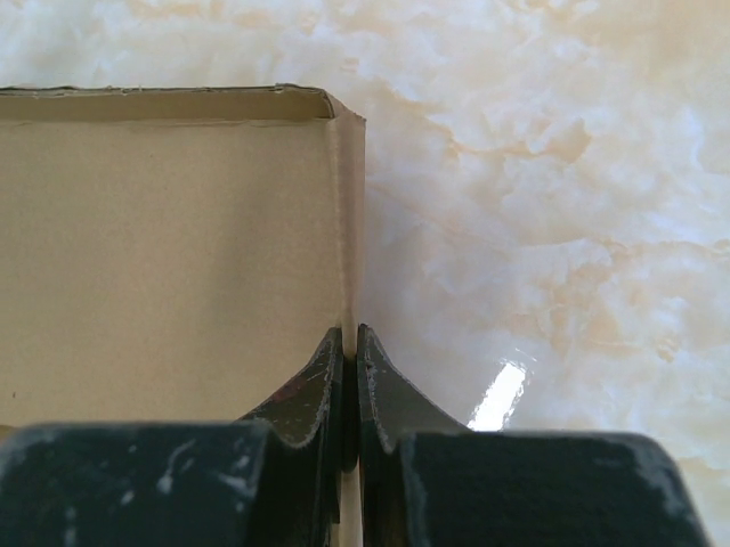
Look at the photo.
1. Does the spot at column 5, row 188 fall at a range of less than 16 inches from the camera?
yep
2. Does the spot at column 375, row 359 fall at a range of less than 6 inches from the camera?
yep
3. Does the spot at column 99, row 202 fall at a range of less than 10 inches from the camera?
yep
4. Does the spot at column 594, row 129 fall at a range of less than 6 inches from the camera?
nope
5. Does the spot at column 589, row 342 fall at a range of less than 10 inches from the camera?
yep
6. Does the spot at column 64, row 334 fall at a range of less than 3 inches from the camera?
nope
